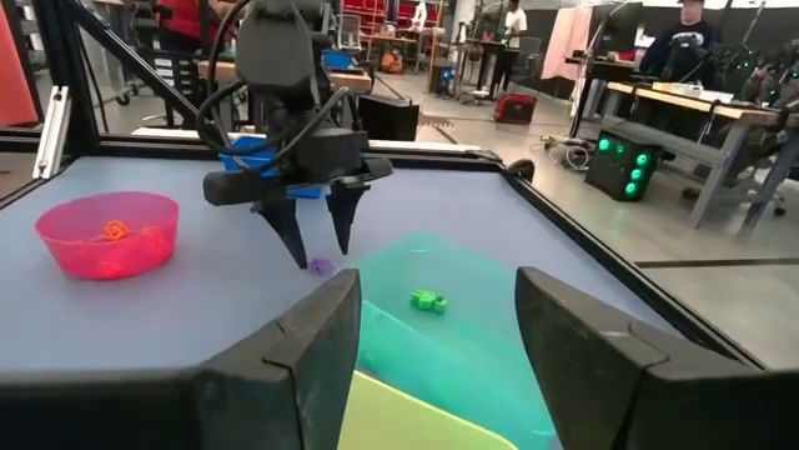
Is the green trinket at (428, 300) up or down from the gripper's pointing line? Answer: Down.
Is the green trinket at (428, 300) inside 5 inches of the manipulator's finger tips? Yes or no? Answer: No.
